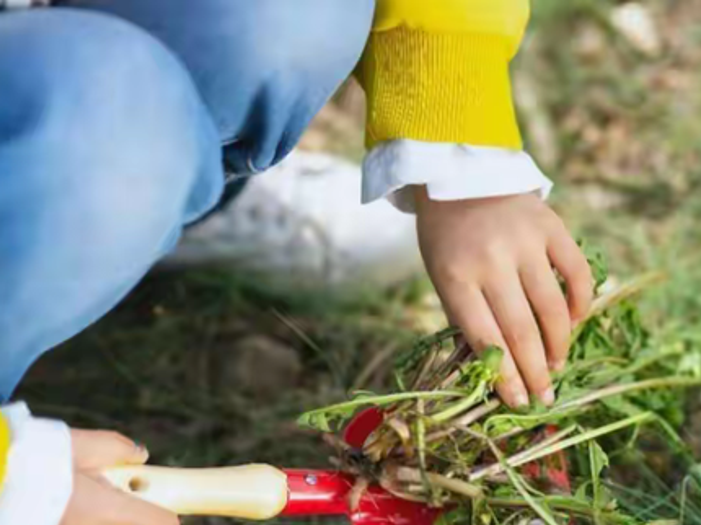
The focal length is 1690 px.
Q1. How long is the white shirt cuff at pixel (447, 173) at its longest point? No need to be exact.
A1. 11 cm

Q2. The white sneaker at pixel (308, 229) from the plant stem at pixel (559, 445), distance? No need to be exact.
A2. 36 cm

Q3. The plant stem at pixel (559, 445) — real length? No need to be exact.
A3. 11 cm

